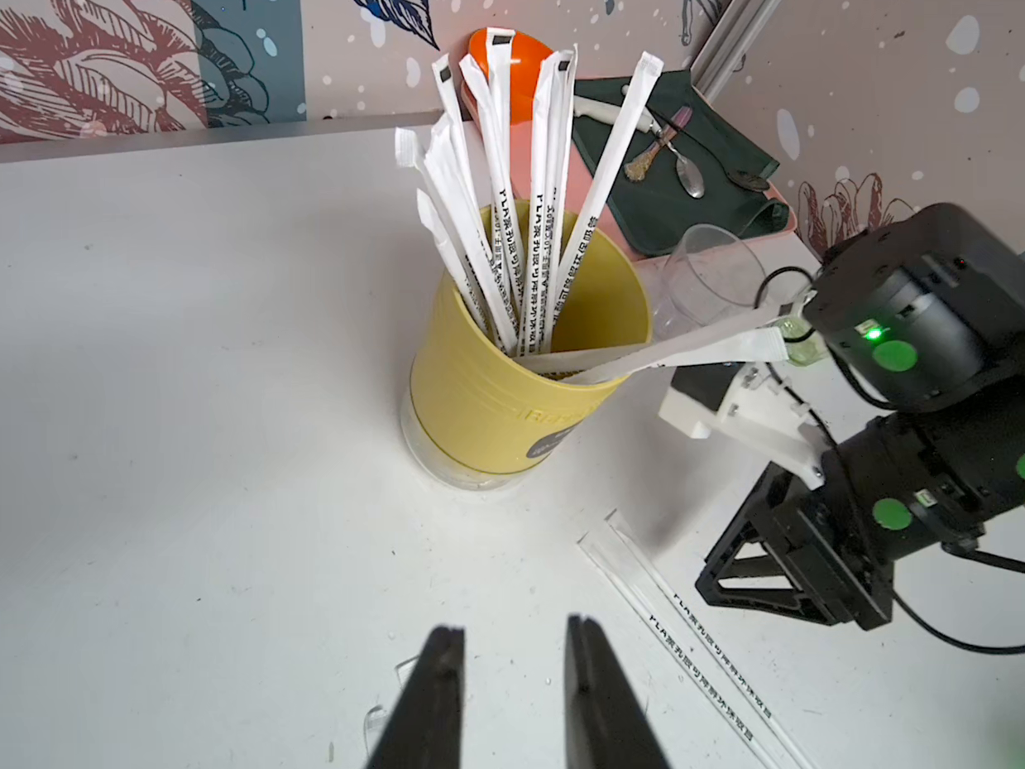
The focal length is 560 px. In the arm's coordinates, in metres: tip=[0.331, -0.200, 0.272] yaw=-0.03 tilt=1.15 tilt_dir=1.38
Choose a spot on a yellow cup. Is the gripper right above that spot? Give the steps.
Yellow cup: at (490, 416)
Where the gripper would land: (348, 738)
Offset right in the image ~ 0.038 m
Offset up in the image ~ 0.126 m
Image right, in the arm's axes = (cos(yaw), sin(yaw)) = (cos(-0.03), sin(-0.03)) = (1.000, -0.030)
Image up, in the arm's axes = (-sin(yaw), cos(yaw)) = (0.030, 1.000)
Move = offset right * image right + offset up * image up = 0.038 * (1.000, -0.030) + 0.126 * (0.030, 1.000) = (0.042, 0.125) m
Goal = tip + move = (0.331, -0.200) + (0.042, 0.125) = (0.373, -0.075) m
Length of the move = sqrt(0.042**2 + 0.125**2) = 0.132 m
Lined up (within 0.02 m)? 0.132 >= 0.02, so no
